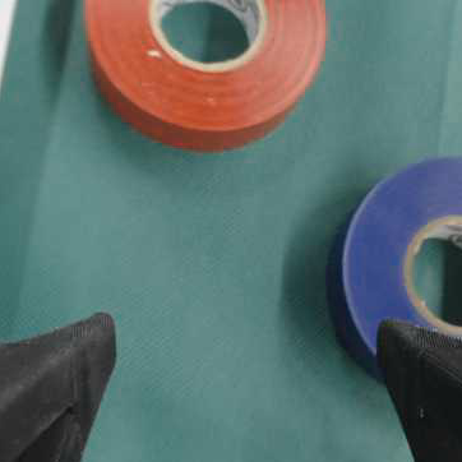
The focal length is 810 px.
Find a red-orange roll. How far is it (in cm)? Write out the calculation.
Pixel: (180, 101)
Endpoints: (95, 75), (314, 75)
Size in pixels = 314 - 95 = 219 px
Physical size ≈ 6.7 cm
Distance from the camera = focal length * physical size / size in pixels = 810 * 6.7 / 219 = 24.8 cm
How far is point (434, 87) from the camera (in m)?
0.277
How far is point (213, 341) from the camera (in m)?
0.247
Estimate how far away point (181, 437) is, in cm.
24.0
